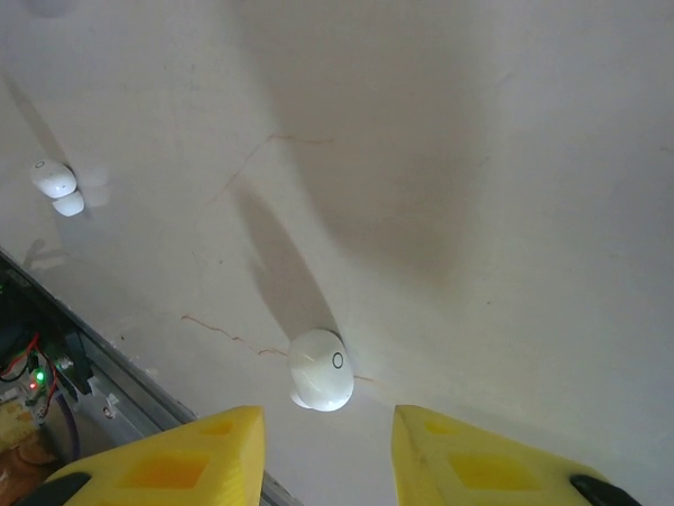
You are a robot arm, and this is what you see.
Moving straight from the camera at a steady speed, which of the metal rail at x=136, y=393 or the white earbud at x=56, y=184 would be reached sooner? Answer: The white earbud.
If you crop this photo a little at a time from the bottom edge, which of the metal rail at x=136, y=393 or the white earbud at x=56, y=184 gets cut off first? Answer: The metal rail.
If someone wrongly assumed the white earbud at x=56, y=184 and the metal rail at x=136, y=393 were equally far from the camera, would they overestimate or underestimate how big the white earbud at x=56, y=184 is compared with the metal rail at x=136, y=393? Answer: Overestimate.
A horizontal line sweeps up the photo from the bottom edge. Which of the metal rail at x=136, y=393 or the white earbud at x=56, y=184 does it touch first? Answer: The metal rail.
